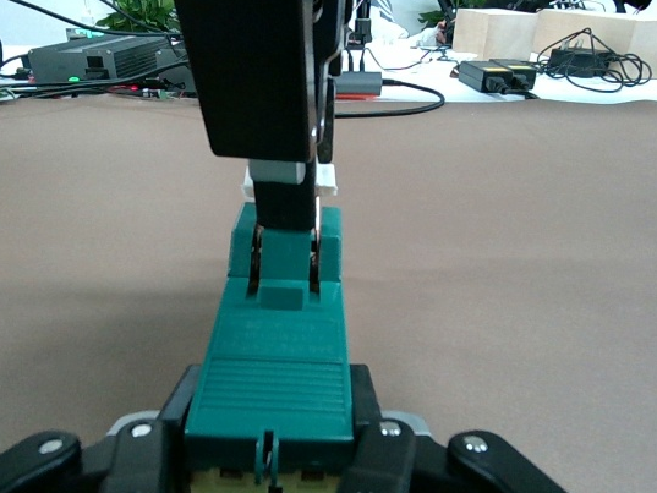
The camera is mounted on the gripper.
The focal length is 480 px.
<question>Is the surface at column 547, row 284 or the surface at column 88, row 189 the nearer one? Return JSON.</question>
<answer>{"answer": "surface at column 547, row 284"}</answer>
<question>In this picture, how far from the camera is the surface at column 374, row 211, in inches? Return JSON.</question>
<answer>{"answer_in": 12.1}</answer>
<question>Which one is more distant from the lens: the surface at column 94, row 109 or the surface at column 609, row 303? Return JSON.</question>
<answer>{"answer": "surface at column 94, row 109"}</answer>
<question>In this picture, how far from the camera is the surface at column 475, row 303, in inches? Return JSON.</question>
<answer>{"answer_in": 8.6}</answer>
